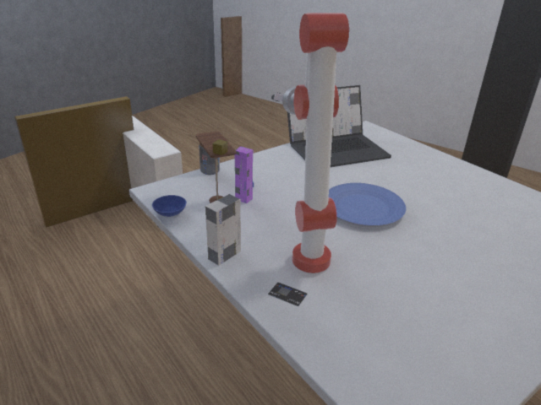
**Tell me the distance from the viewpoint to the block seen at (220,147).**
Maybe 1.32 m.

**I'd like the distance from the camera to the box seen at (223,229).**
Looks like 1.19 m.

**Tell me how far into the scene the bowl seen at (169,205) sits, measured from the camera.**
1.47 m, roughly.

**For this image, determine the depth of the spot at pixel (393,321).**
I'd estimate 1.07 m.

**Tell me how far it is between the box seen at (223,229) and the spot at pixel (9,304).**
It comes to 1.41 m.

**How much is the distance from the bowl seen at (169,205) to the block seen at (220,147)?**
Around 0.29 m, point to point.

